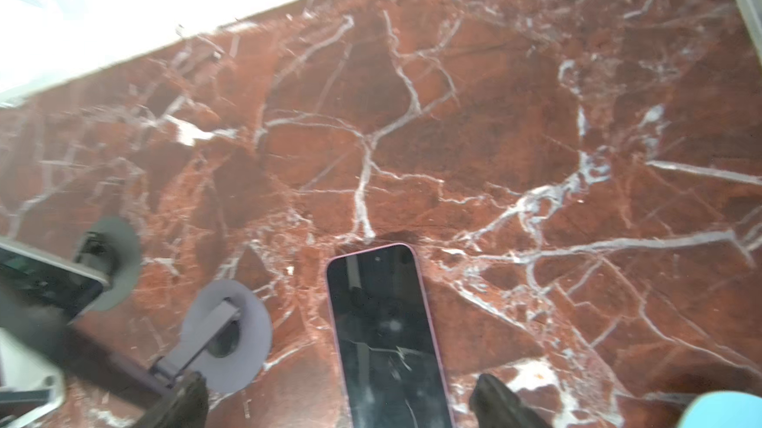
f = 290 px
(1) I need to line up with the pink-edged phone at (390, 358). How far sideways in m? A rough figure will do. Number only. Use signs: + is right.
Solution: 0.04
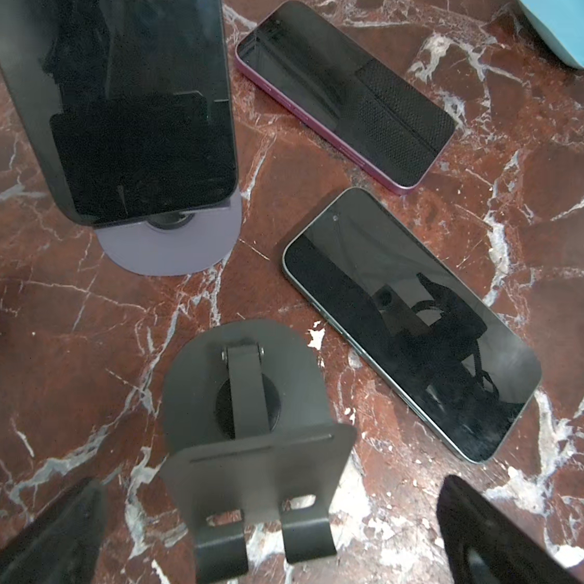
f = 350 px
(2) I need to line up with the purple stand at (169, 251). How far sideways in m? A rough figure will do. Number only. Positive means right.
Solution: -0.06
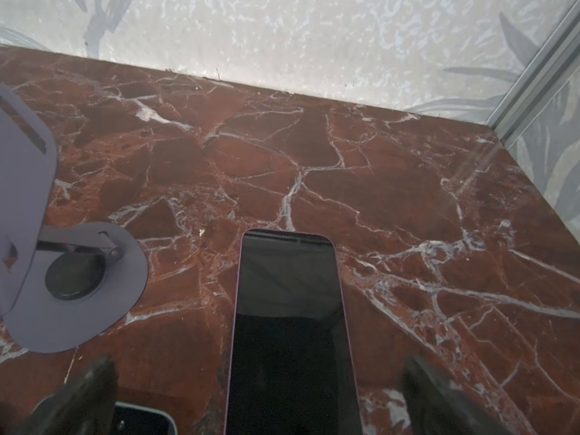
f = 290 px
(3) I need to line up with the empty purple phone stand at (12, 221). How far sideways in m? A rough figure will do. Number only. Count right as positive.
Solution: -0.11
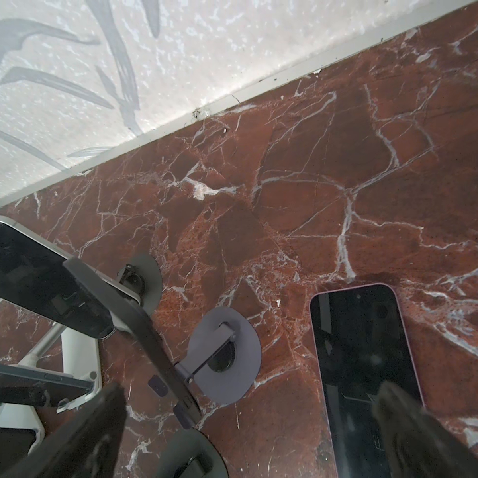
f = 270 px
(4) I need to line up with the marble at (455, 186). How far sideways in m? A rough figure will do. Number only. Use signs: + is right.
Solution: 0.17
